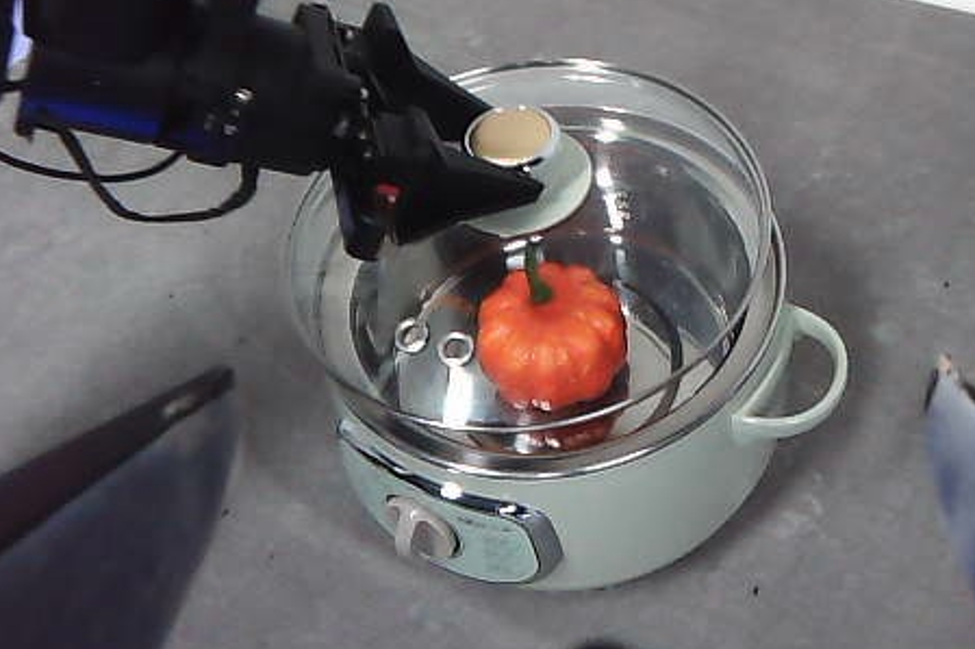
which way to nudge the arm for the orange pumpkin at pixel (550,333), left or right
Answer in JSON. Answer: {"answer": "left"}
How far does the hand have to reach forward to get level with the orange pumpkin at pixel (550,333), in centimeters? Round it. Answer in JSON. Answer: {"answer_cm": 33}
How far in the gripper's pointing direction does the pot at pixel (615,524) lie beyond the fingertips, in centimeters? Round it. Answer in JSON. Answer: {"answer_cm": 25}
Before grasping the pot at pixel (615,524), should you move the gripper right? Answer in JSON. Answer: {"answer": true}
